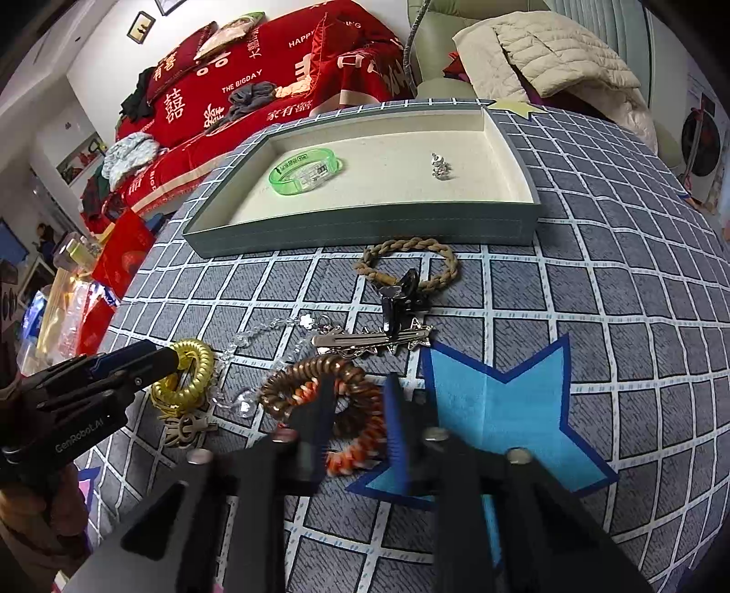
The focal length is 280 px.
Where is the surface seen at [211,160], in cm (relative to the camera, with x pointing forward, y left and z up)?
(105.7, 69.0, 71.7)

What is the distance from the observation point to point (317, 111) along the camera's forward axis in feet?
2.558

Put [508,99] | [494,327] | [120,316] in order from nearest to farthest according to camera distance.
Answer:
[494,327], [120,316], [508,99]

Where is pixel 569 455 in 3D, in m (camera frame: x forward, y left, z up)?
(0.093, -0.102, -0.069)

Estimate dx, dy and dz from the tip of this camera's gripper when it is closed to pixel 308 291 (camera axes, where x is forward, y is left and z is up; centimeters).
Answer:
(5.8, 3.4, 5.0)

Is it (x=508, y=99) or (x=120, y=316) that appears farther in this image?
(x=508, y=99)

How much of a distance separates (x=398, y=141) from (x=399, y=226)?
178 millimetres

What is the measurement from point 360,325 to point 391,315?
27 mm

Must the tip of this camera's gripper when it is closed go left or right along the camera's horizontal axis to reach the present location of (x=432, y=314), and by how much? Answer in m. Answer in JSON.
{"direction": "right", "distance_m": 0.042}

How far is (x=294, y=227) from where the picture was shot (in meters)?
0.193

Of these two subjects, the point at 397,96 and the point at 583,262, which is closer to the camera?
the point at 583,262

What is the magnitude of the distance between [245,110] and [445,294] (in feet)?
4.668

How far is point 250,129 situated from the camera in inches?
37.22

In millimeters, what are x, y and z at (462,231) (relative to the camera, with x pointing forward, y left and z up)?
(167, -68, 51)

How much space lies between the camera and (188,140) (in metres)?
1.271

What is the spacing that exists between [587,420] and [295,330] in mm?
177

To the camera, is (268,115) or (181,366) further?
(268,115)

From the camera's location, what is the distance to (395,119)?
0.282 meters

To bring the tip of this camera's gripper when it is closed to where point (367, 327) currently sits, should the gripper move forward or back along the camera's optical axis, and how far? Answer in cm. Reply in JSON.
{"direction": "forward", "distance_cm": 3.2}

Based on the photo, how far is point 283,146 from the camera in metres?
0.338

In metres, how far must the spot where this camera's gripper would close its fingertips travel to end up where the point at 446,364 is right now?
0.046

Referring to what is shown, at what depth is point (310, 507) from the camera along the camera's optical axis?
0.112 m

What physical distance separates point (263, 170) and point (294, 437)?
1.142 feet

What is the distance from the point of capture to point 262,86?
105.7cm

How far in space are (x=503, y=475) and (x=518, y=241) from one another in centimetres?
15.2

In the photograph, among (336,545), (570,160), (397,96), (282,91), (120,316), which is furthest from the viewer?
(282,91)

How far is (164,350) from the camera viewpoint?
146 mm
